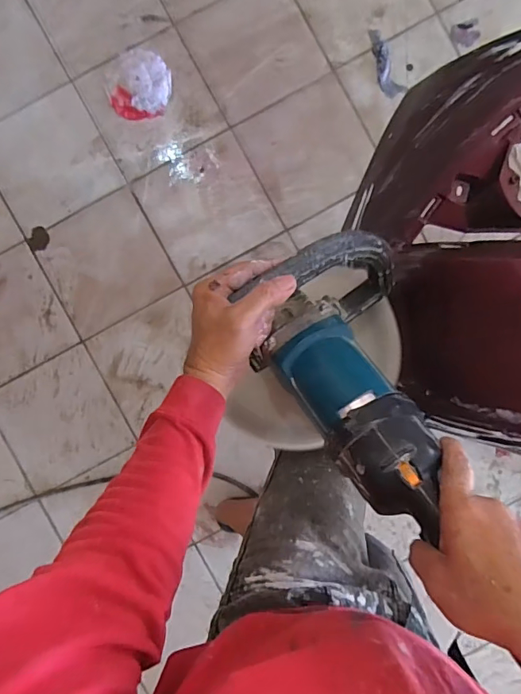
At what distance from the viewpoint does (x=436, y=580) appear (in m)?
0.32

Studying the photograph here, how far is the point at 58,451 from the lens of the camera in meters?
1.21

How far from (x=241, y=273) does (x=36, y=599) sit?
296 millimetres

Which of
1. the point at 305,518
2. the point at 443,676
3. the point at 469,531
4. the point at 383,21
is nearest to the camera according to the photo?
the point at 469,531

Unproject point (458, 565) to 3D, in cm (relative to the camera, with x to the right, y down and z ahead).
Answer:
(13.0, 14.3, 31.1)

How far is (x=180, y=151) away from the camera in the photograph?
1.21m

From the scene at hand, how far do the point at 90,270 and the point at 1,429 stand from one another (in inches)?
18.36

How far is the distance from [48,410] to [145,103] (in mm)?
813

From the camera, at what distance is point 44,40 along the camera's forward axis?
47.23 inches

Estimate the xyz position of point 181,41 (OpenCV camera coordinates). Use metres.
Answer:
(-0.200, -0.774, 1.203)

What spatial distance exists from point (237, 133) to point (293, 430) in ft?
3.01

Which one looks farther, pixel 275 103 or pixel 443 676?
pixel 275 103

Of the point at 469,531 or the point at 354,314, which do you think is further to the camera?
the point at 354,314

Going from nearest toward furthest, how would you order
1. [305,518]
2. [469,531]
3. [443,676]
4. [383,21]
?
[469,531] → [443,676] → [305,518] → [383,21]

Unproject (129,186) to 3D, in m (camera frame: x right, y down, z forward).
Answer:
(-0.336, -0.411, 1.214)

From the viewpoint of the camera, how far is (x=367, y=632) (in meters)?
0.38

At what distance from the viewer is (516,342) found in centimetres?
60.2

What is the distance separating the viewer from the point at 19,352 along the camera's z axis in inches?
48.02

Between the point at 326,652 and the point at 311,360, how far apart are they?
0.25 m

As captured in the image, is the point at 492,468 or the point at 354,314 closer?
the point at 354,314

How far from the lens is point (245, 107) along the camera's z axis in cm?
121.4

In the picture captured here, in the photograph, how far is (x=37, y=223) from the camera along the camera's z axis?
121.8 cm

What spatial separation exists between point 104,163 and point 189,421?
3.343ft
